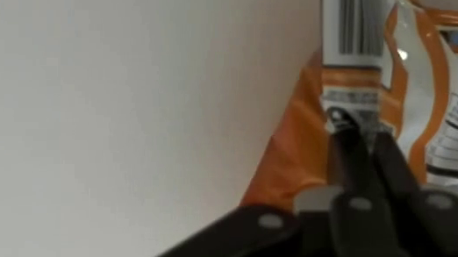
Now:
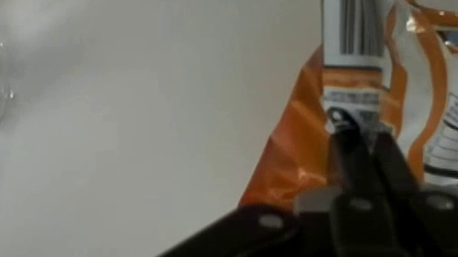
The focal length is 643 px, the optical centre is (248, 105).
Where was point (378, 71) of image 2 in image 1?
moved
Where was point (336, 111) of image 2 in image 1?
moved
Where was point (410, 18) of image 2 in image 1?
moved
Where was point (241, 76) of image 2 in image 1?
out of view
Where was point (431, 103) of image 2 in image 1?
moved
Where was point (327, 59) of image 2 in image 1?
moved
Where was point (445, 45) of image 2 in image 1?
moved
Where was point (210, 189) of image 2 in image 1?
out of view
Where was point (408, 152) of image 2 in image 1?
moved
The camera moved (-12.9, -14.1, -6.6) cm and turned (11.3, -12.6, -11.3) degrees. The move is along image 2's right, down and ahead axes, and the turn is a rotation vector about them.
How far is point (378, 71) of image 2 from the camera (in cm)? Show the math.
In image 1: it moved, so can't triangulate
Depth ≈ 16.0 cm
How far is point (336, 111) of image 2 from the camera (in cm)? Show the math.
In image 1: it moved, so can't triangulate
Depth ≈ 15.9 cm
